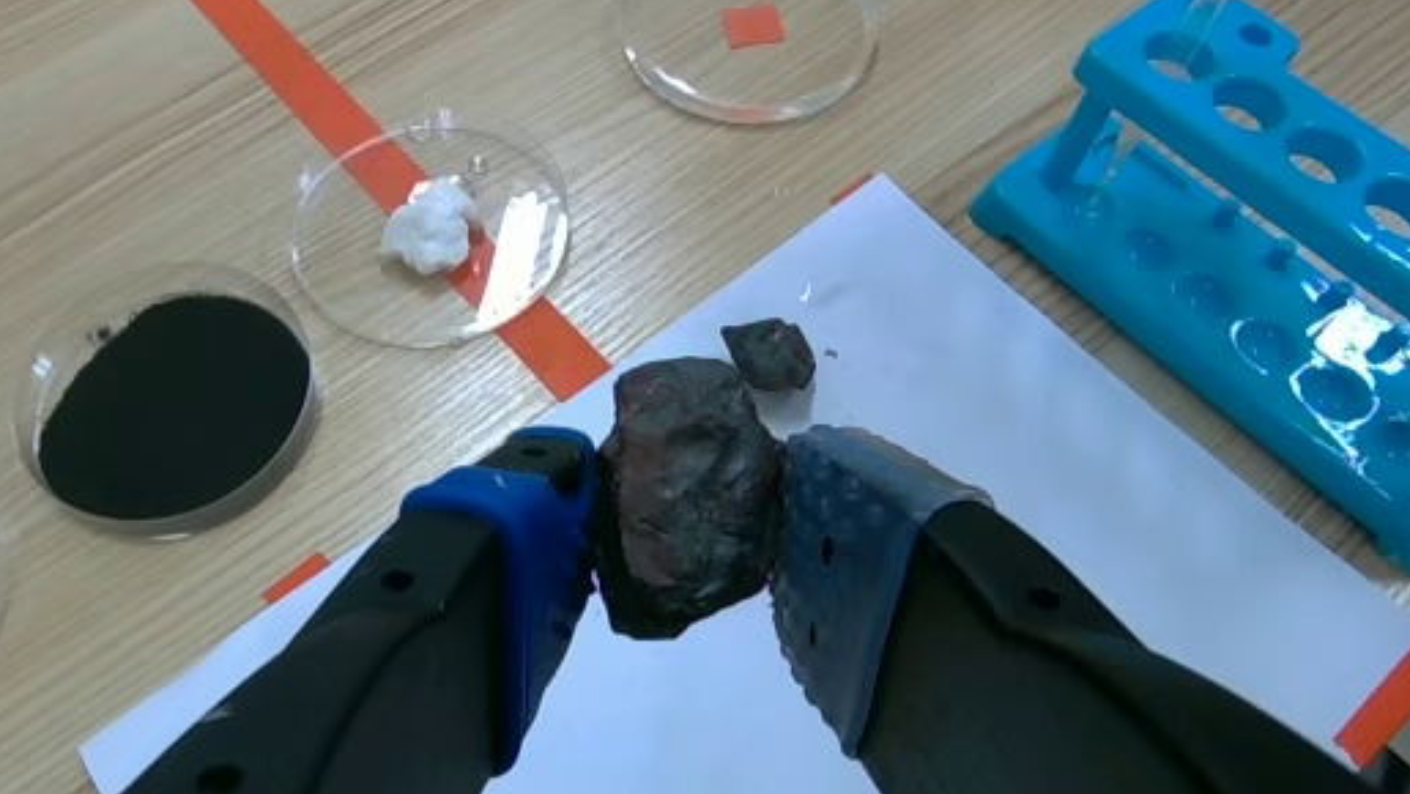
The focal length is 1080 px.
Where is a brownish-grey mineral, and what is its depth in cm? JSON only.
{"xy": [685, 461], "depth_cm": 13.9}
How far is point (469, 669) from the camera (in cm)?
11.2
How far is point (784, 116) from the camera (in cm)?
36.6
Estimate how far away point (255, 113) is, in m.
0.373
